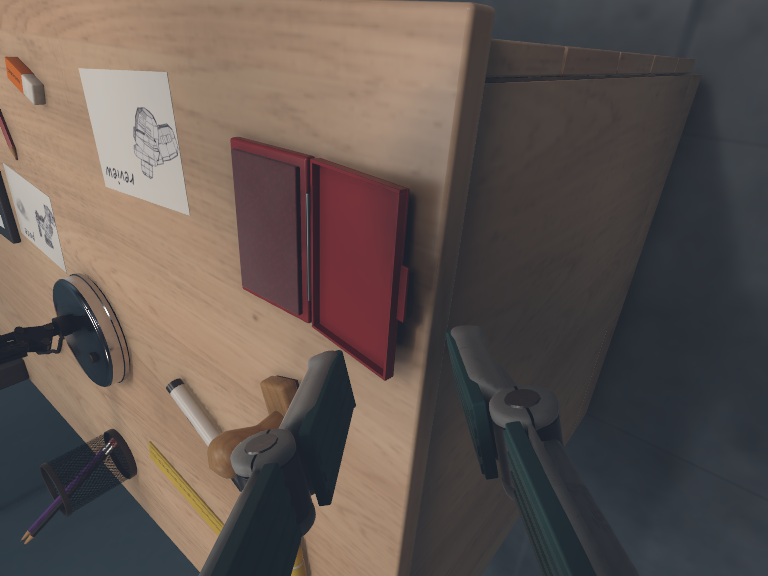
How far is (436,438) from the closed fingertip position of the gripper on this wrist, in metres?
0.215

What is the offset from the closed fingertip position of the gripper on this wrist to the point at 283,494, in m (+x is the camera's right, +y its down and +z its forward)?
(-0.030, 0.015, -0.050)

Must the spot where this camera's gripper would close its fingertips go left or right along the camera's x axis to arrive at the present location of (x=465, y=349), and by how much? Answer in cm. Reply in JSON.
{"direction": "right", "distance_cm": 2.1}

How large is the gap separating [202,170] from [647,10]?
30.42 inches

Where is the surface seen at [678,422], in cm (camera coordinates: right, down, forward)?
(57.7, 26.3, 94.2)

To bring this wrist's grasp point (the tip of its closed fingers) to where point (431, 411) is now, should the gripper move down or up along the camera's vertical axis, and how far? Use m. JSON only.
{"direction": "down", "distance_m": 0.043}

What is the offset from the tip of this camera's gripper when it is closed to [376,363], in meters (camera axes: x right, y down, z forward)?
(-0.010, 0.008, 0.113)

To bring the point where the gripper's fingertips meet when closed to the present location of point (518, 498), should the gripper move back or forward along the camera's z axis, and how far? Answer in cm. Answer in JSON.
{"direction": "back", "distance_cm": 5.7}

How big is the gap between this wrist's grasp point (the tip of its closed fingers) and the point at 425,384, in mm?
119

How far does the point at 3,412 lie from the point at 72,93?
231.2 centimetres

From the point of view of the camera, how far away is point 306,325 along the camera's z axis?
13.18 inches

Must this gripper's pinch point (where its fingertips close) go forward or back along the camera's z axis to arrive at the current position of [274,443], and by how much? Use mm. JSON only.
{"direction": "back", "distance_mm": 43}

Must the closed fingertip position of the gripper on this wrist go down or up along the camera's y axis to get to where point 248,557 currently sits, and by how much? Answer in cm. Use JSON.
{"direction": "down", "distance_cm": 1.7}

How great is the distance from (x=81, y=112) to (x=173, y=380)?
0.272m

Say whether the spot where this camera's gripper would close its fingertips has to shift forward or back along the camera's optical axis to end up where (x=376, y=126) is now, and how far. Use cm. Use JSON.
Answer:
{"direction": "forward", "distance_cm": 7.3}

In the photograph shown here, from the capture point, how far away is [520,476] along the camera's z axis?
3.96 inches

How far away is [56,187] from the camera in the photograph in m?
0.556

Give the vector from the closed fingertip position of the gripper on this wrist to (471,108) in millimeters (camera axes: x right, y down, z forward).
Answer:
(34, -117, 50)

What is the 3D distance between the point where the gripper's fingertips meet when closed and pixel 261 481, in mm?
66

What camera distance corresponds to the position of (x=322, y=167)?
27.0 centimetres
